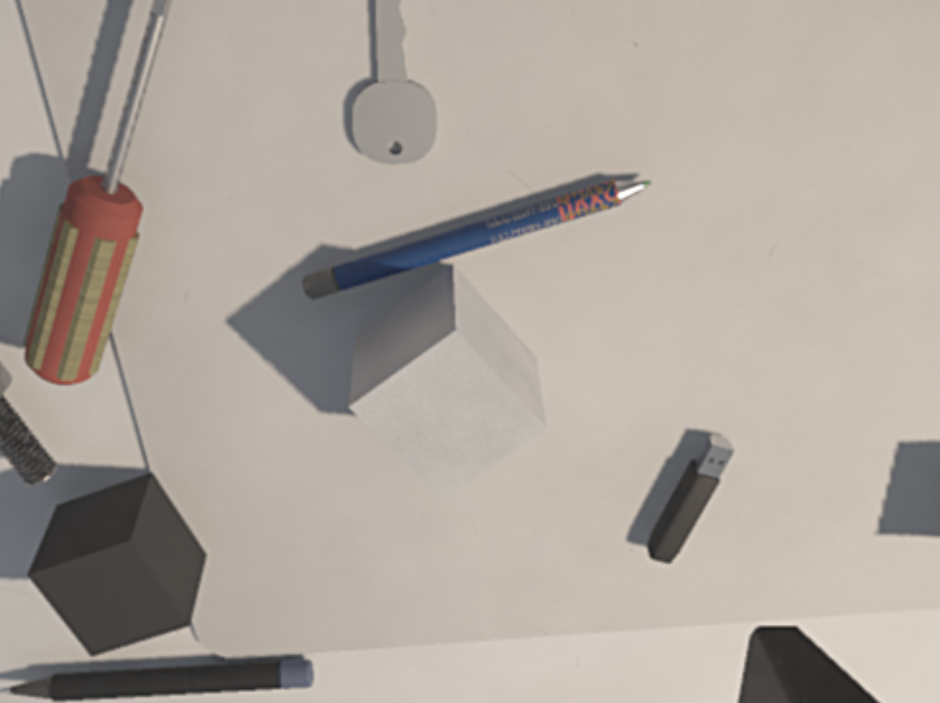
Input: Side offset from my fingertips to the plug?
Output: For the plug: 9.6 cm right.
Input: What is the current distance between the fingertips and the screwdriver?
Output: roughly 22.8 cm
Input: How far would my fingertips travel in a straight line to get to the key?
Output: That's about 22.7 cm.
Input: In this wrist-cam shot, is the block at pixel [119, 566] on the left or the right side of the fingers?
Output: Left, judging by the image.
Input: The gripper tips — how far from the bolt?
Output: About 27.2 cm from the bolt.
